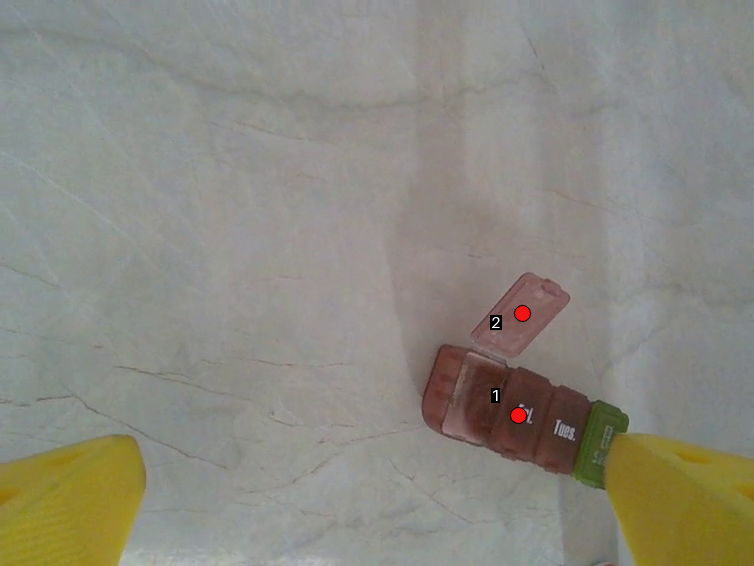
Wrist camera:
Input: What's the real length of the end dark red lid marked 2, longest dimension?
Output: 4.0 centimetres
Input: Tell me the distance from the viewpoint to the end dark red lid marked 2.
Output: 19.2 centimetres
